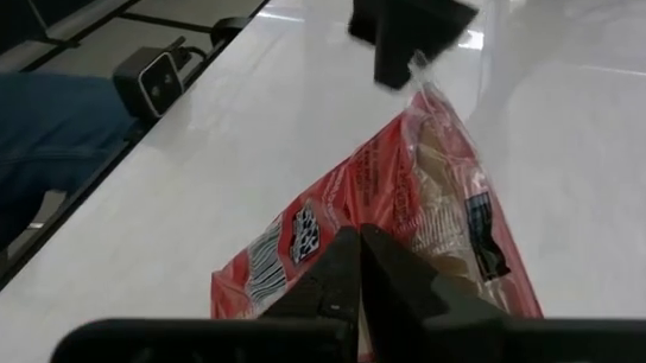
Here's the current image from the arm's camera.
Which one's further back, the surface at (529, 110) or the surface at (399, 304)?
The surface at (529, 110).
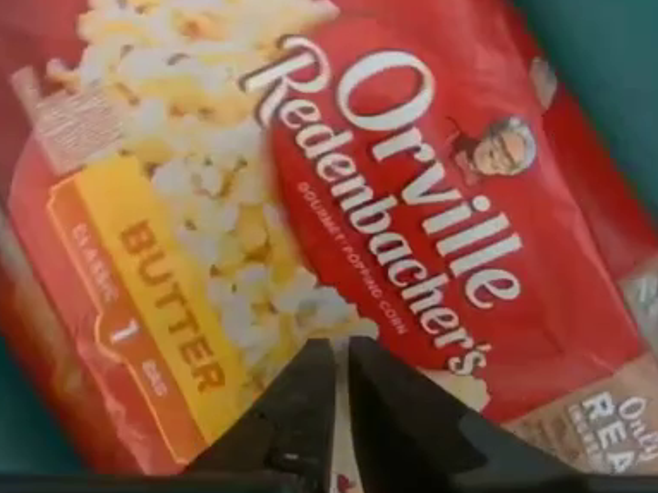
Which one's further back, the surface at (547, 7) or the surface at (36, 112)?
The surface at (547, 7).
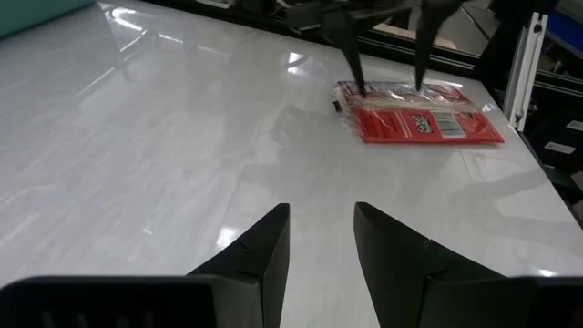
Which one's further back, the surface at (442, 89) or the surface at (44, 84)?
The surface at (442, 89).
